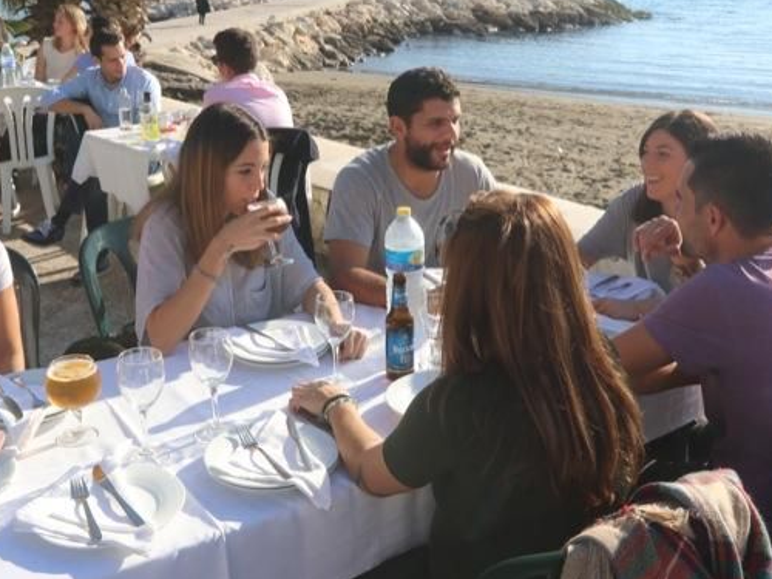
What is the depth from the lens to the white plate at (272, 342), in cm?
250.4
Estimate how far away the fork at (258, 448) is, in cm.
191.7
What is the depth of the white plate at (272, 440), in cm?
187.9
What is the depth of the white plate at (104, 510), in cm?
174.0
